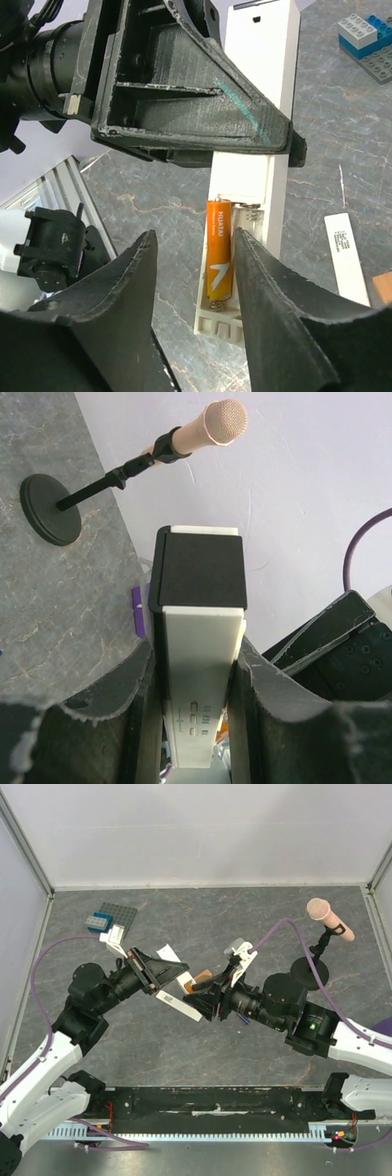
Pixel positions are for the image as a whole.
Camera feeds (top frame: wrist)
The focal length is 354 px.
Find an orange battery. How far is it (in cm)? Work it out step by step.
Position in the image: (219, 253)
Endpoints: (219, 200), (219, 303)
Size in pixels = 303 - 200 = 103 px
Actual size ~ 4.3 cm
Depth = focal length * actual size / size in pixels = 354 * 4.3 / 103 = 14.8 cm
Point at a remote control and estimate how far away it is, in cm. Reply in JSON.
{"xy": [252, 175], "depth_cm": 14.8}
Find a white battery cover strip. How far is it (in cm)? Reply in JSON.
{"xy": [346, 260], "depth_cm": 40.8}
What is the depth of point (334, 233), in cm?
43.0
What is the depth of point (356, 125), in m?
0.513
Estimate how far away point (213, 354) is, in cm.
40.9
